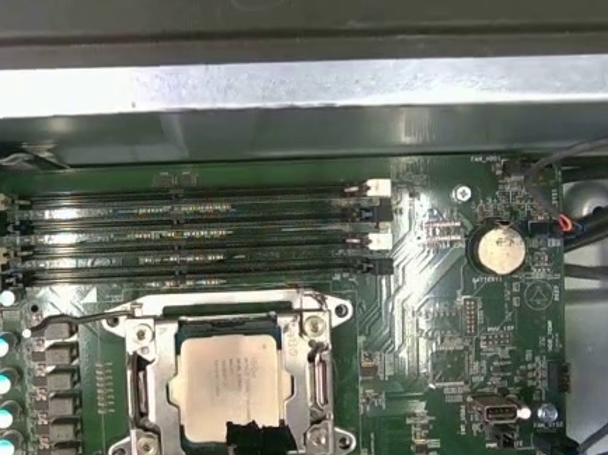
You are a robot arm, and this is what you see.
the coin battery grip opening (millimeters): 23
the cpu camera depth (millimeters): 225
